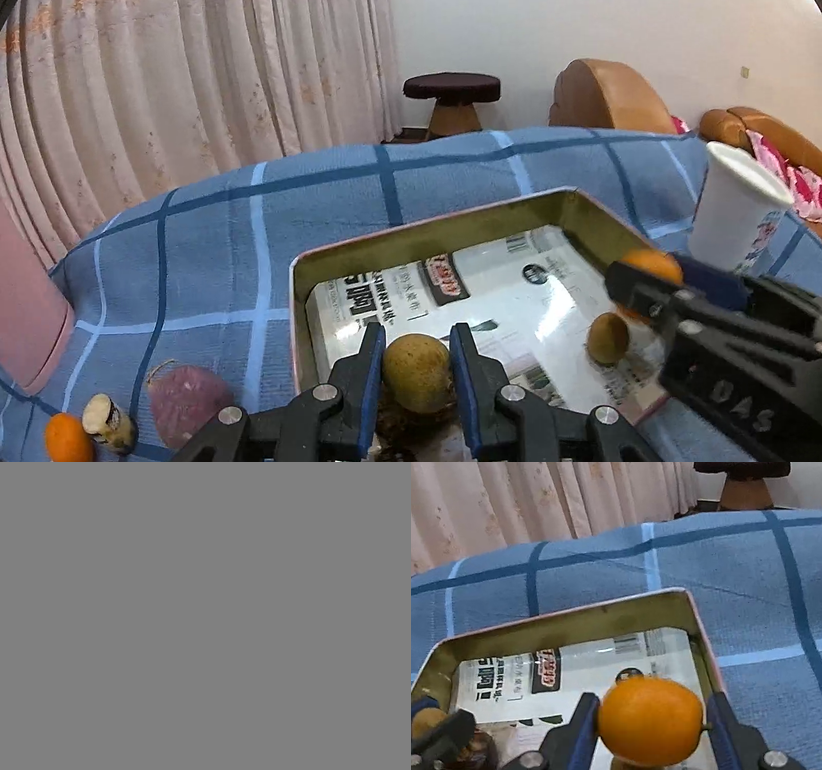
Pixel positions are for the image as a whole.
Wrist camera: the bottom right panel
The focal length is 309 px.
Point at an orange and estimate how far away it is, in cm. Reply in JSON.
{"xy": [651, 728], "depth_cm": 9.7}
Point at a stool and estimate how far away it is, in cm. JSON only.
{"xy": [740, 476], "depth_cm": 166.7}
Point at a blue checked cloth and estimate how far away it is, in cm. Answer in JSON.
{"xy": [786, 592], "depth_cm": 20.9}
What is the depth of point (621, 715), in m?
0.099
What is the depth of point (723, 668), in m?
0.199
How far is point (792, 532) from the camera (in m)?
0.217
